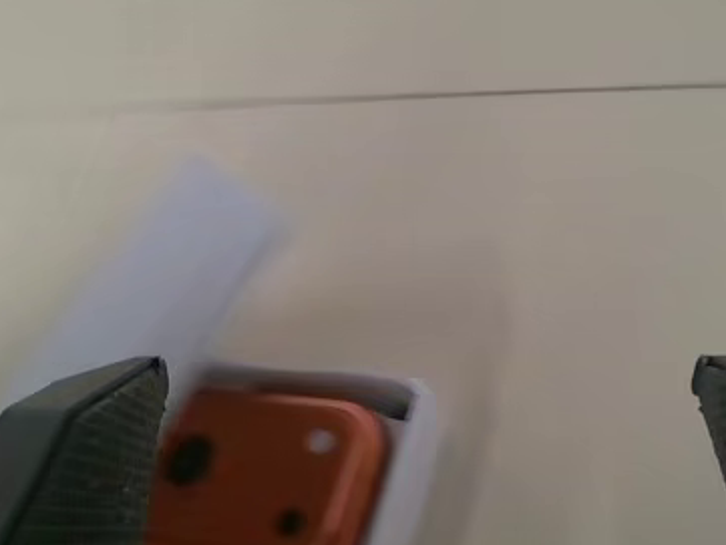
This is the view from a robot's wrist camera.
Say which is more distant from the camera: point (67, 451) or point (485, 354).

point (485, 354)

I need to know which of point (312, 471) and point (513, 375) is farther from the camera.

point (513, 375)

Guess how far point (417, 527) is from the lens. In m, please. Digits only.

0.18

Could you figure out which of point (521, 338) and point (527, 521) is farther away?

point (521, 338)

Not the pixel distance, the real one: how far is point (485, 354) from point (527, 521), in m? Digits only.

0.05

distance point (67, 451) and point (513, 375)
In m, please. Digits only.

0.15

